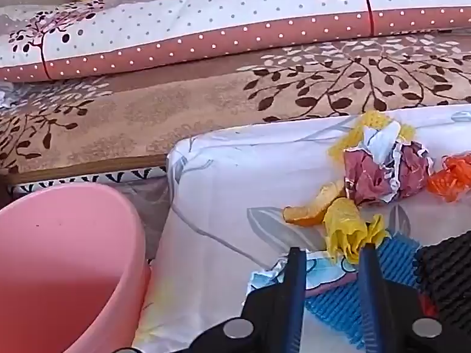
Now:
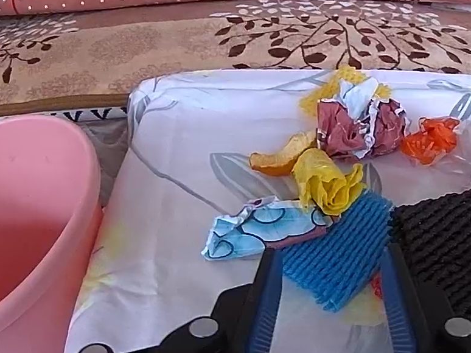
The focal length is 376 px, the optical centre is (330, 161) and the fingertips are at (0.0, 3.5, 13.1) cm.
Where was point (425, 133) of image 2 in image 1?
[447, 171]
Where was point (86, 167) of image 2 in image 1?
[131, 228]
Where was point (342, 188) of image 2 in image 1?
[364, 239]
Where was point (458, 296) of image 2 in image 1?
out of view
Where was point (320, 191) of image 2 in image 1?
[345, 243]
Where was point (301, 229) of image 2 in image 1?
[333, 277]
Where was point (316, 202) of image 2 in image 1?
[343, 252]
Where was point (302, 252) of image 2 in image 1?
[335, 298]
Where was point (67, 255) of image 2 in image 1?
[120, 311]
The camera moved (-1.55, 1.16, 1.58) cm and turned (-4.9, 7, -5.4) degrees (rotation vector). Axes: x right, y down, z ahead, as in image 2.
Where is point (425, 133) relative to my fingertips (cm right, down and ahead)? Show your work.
Same point in image 1: (447, 171)
Lens distortion: too large to triangulate
Estimated depth ≈ 29.0 cm
Right of the camera ≈ 7.5 cm
Down from the camera ≈ -2.2 cm
From the fingertips = (right, down, depth) - fingertips = (7.5, -2.2, 29.0) - (0.0, 3.5, 13.1) = (7.5, -5.7, 15.9) cm
Between the fingers? no
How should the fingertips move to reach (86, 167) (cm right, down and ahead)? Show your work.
Same point in image 1: (131, 228)
Lens distortion: too large to triangulate
Estimated depth ≈ 20.7 cm
Right of the camera ≈ -15.9 cm
Down from the camera ≈ 0.4 cm
From the fingertips = (right, down, depth) - fingertips = (-15.9, 0.4, 20.7) - (0.0, 3.5, 13.1) = (-15.9, -3.1, 7.6) cm
Between the fingers? no
